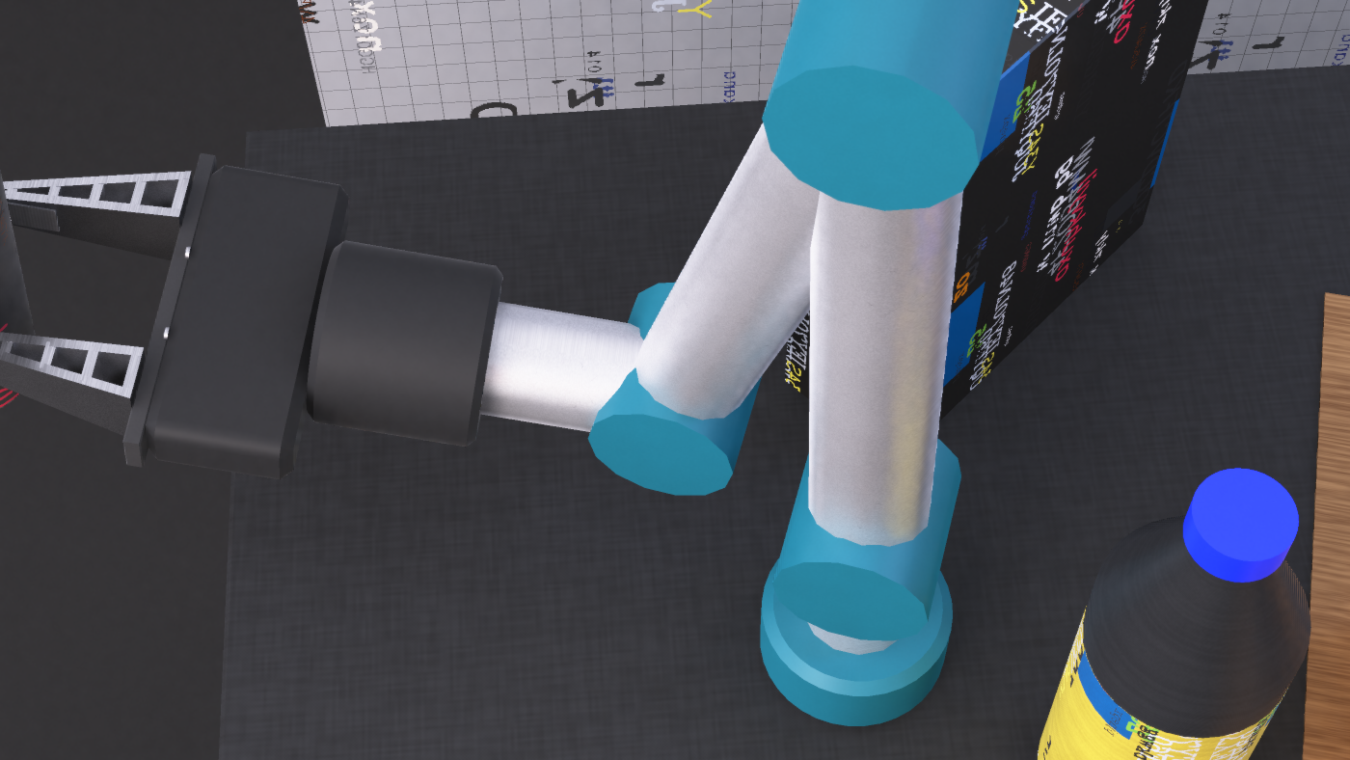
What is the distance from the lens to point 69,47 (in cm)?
208.9

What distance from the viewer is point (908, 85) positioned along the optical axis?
498 mm

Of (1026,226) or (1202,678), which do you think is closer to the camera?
(1202,678)

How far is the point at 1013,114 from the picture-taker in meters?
0.716

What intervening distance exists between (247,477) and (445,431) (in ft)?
0.444

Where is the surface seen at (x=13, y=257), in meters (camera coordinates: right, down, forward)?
(-0.231, -0.043, 0.754)

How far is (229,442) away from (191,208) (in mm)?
97

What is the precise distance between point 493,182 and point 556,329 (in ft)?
0.620

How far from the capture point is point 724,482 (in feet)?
2.523

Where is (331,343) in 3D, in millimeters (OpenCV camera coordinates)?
(-118, -12, 739)

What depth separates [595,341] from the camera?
2.498 feet

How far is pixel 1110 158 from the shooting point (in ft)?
2.712

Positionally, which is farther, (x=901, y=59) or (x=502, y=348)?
(x=502, y=348)

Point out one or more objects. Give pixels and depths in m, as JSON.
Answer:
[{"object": "bottle", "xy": [1187, 633], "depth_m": 0.635}]

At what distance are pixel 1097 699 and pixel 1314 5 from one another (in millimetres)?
736

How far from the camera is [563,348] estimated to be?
758 millimetres

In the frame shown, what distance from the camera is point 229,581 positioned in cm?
83.3

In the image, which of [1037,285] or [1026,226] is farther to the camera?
[1037,285]
